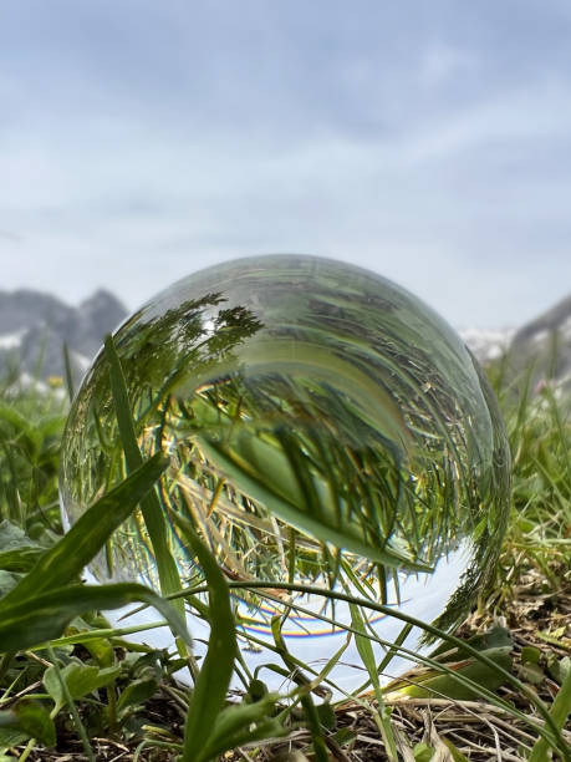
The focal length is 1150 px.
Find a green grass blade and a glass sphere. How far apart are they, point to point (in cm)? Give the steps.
Green grass blade: pixel (134, 462), depth ≈ 18.4 cm
Glass sphere: pixel (302, 450), depth ≈ 19.8 cm
Gap across the image ≈ 2.7 cm
Depth gap = 19.8 - 18.4 = 1.4 cm
Straight-line distance = √(gap across the image² + depth gap²) = √(2.7² + 1.4²) = 3.0 cm
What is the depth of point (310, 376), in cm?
20.3
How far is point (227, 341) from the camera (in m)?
0.211
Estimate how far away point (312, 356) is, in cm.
20.7
